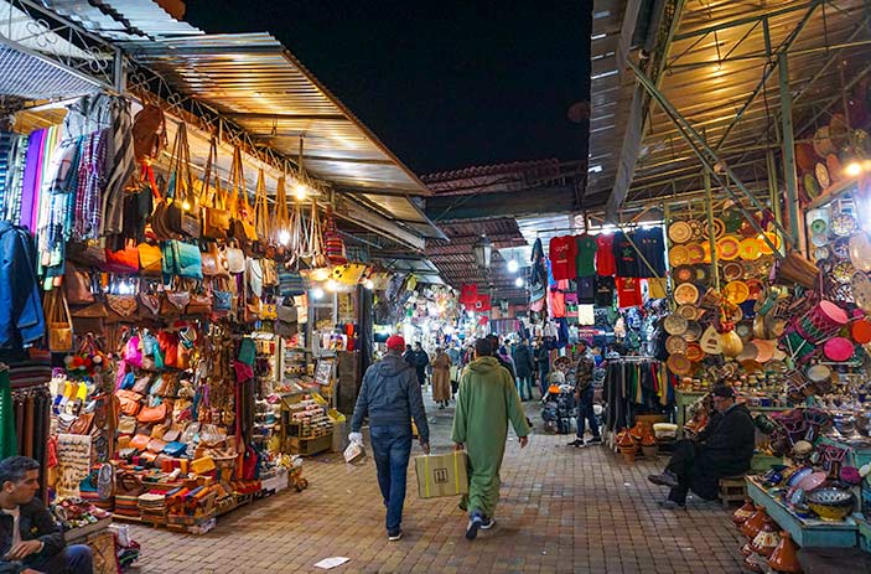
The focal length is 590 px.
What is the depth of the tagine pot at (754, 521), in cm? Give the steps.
Edges: (765, 511), (744, 535)
Physical size ≈ 25.0 cm
Apparent size = sqrt((765 - 744)^2 + (535 - 511)^2) = 32 px
Distance from the camera = focal length * physical size / apparent size = 590 * 25.0 / 32 = 460.9 cm
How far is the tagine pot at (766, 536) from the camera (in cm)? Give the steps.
Edges: (773, 522), (753, 551)
Physical size ≈ 26.9 cm
Apparent size = sqrt((773 - 753)^2 + (551 - 522)^2) = 35 px
Distance from the camera = focal length * physical size / apparent size = 590 * 26.9 / 35 = 453.5 cm
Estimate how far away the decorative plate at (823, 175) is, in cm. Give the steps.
Edges: (818, 162), (826, 188)
Physical size ≈ 34.5 cm
Apparent size = sqrt((826 - 818)^2 + (188 - 162)^2) = 27 px
Distance from the camera = focal length * physical size / apparent size = 590 * 34.5 / 27 = 753.9 cm
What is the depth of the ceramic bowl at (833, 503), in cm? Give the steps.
Edges: (806, 502), (855, 502)
Physical size ≈ 32.0 cm
Apparent size = 855 - 806 = 49 px
Distance from the camera = focal length * physical size / apparent size = 590 * 32.0 / 49 = 385.3 cm
